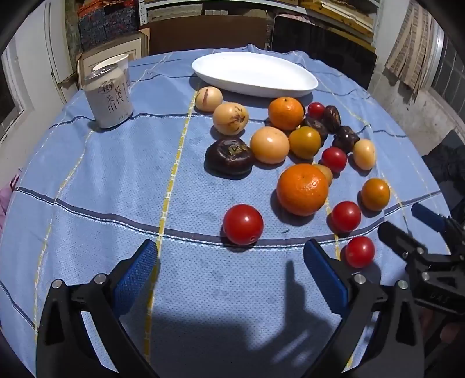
The drink can lies at roughly 17cm from the camera.
The white oval dish lies at roughly 33cm from the camera.
The red tomato lies at roughly 12cm from the camera.
A gripper closing on the red tomato needs an opening of about 3cm.
